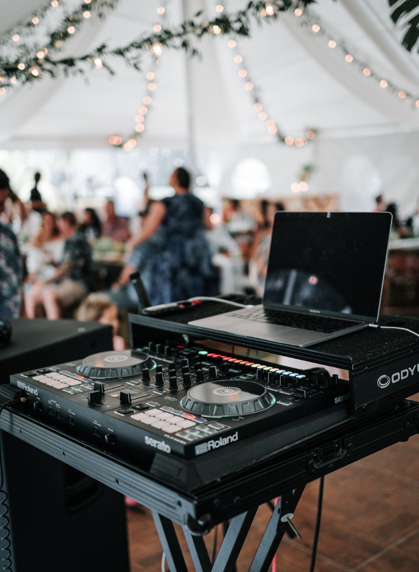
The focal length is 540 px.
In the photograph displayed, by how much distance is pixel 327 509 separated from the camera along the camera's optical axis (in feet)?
6.92

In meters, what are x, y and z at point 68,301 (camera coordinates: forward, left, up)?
(4.20, 1.10, -0.12)

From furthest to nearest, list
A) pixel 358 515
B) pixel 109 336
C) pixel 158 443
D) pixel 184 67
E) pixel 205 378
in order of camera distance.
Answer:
pixel 184 67 → pixel 358 515 → pixel 109 336 → pixel 205 378 → pixel 158 443

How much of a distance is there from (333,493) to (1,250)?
206 centimetres

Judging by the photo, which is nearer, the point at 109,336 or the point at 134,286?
the point at 134,286

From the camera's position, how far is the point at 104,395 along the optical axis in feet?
3.16

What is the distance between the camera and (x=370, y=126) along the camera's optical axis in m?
6.29

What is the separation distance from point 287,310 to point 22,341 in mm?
766

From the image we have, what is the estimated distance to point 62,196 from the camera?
229 inches

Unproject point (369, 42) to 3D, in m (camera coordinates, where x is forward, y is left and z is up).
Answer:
(3.56, -1.06, 1.61)

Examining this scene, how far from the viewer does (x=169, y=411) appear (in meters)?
0.87

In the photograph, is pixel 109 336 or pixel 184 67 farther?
pixel 184 67

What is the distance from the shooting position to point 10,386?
3.73ft

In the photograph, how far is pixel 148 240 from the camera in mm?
3805

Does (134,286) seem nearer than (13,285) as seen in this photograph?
Yes

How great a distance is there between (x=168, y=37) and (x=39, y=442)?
231 cm

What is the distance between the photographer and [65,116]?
4844 millimetres

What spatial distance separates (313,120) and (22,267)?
3909 mm

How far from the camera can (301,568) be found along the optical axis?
5.80 feet

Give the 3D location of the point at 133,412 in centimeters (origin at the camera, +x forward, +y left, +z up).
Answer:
(87, 12, -21)

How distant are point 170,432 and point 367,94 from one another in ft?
14.3

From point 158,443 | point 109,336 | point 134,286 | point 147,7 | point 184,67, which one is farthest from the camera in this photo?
point 184,67

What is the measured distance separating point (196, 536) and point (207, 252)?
9.73 ft
